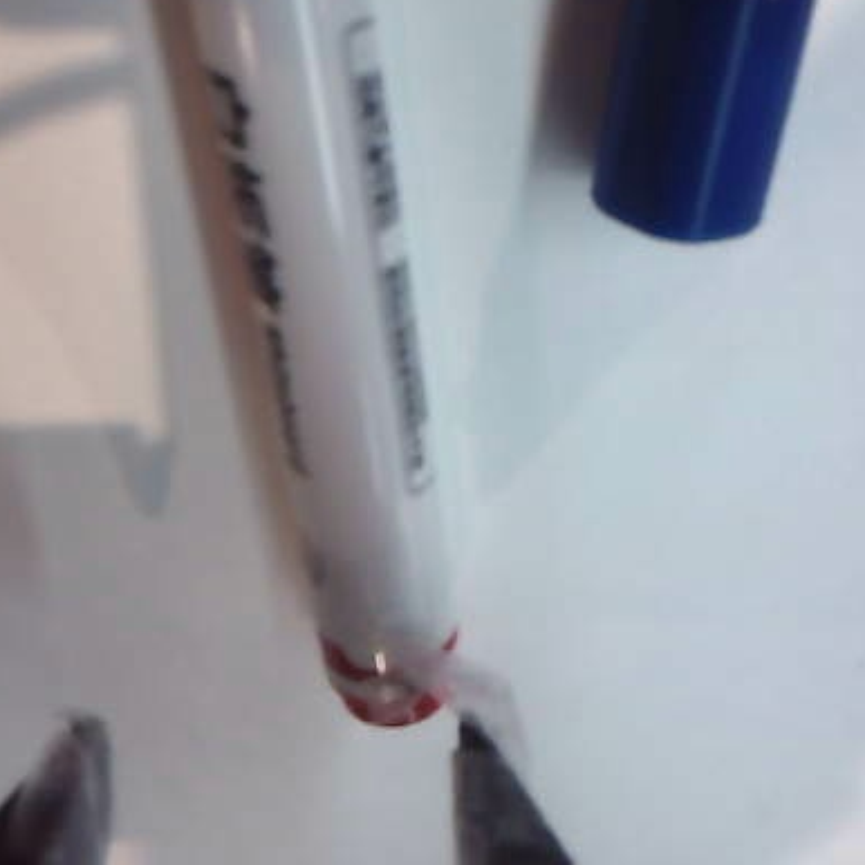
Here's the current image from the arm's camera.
**Question:** Reading the photo right to left like a line of Arabic text, do you come to the blue marker located at (722, 14) before or after the photo's centre?
**Answer:** before

**Question:** If you slide a card upward over the picture from the bottom, which of the red marker located at (310, 236) or the blue marker located at (722, 14) disappears sooner?
**Answer:** the red marker

**Question:** If the photo is cropped starting at the upper edge, would the blue marker located at (722, 14) be removed before the red marker located at (310, 236)?
**Answer:** yes

